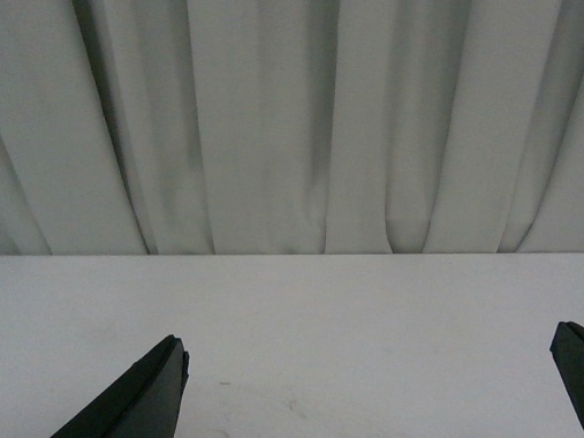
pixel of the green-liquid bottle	not in view
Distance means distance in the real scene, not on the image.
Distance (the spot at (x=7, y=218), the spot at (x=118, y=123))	20.9 centimeters
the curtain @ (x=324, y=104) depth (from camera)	47.8 centimeters
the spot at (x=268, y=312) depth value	50.4 centimeters
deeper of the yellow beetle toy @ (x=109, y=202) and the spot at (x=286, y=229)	not visible
